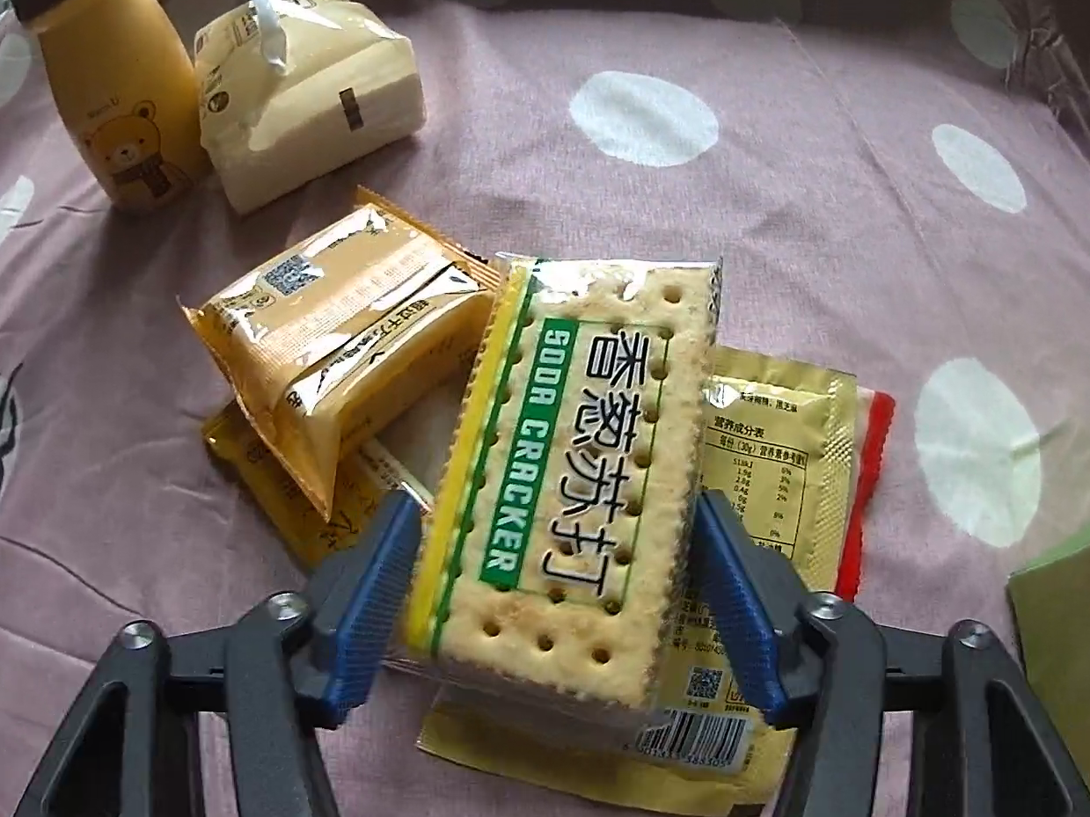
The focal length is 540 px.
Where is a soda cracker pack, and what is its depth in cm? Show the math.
Position in the image: (575, 463)
Endpoints: (451, 444), (692, 497)
Size in the image = sqrt((692 - 451)**2 + (497 - 444)**2) = 247 px
Real size ~ 5.1 cm
Depth = focal length * real size / size in the image = 540 * 5.1 / 247 = 11.1 cm
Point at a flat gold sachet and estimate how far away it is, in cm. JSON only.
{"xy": [773, 463], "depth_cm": 12.5}
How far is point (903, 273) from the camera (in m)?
0.181
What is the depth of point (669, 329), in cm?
11.9
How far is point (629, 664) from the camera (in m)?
0.088
